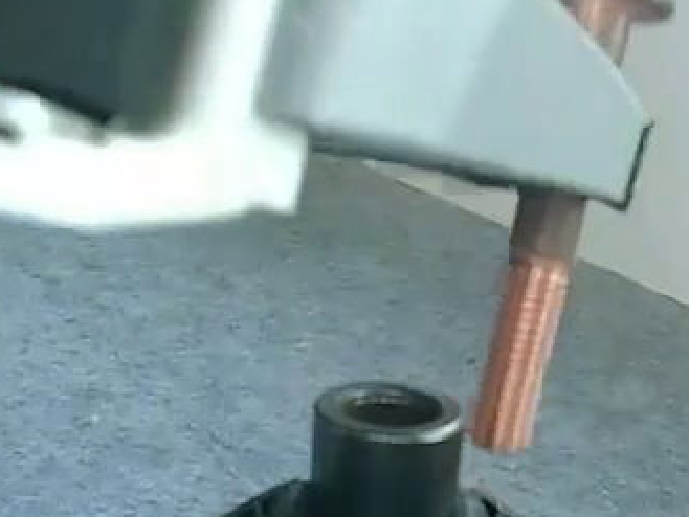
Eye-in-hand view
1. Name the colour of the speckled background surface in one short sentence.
The speckled surface is blue-grey.
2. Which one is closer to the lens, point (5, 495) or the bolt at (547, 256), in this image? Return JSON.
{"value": "bolt at (547, 256)"}
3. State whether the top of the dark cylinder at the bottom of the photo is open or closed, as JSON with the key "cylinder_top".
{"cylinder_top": "open"}
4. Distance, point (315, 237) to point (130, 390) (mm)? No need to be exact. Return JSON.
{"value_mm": 207}
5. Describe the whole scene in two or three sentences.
A pale grey gripper part holds a ridged metal rod at a slant, with a blurry white part beside it. Below is a dark, hollow cylindrical fitting. A speckled blue-grey surface fills much of the background, with a plain pale area beyond it.
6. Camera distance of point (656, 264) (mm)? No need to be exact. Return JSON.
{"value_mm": 544}
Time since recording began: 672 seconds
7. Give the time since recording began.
672 seconds
